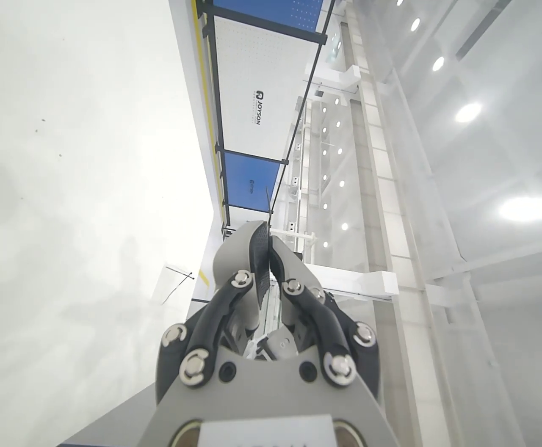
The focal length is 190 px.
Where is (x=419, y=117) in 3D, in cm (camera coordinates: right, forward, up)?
(286.0, 351.2, 206.1)

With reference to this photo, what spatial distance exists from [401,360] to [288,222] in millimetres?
3330

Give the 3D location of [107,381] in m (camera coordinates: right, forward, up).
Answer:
(-0.263, 0.312, -0.254)

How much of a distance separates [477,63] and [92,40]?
4792 millimetres

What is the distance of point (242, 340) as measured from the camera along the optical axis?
87 millimetres

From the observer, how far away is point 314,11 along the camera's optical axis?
47.21 inches

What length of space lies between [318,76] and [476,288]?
202.11 inches

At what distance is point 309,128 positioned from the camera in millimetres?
5720

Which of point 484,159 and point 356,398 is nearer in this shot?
point 356,398

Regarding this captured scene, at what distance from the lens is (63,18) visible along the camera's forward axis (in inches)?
5.77

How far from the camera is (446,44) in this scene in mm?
3213

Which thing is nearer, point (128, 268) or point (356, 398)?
point (356, 398)

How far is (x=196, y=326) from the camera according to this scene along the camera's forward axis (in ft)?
0.237

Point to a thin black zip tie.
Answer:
[270,216]

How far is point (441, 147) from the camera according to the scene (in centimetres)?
309.8

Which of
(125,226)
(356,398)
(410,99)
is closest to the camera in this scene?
(356,398)

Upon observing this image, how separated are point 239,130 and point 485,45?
12.837ft

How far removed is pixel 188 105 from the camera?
0.389 metres
